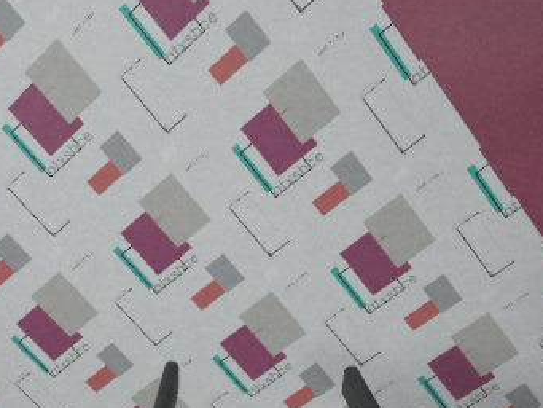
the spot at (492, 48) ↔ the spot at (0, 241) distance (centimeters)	17.7
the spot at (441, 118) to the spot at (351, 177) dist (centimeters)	3.4
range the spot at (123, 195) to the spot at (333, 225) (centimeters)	7.5
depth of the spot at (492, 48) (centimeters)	15.6
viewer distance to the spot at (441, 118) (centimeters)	15.8
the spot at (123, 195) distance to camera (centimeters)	15.1
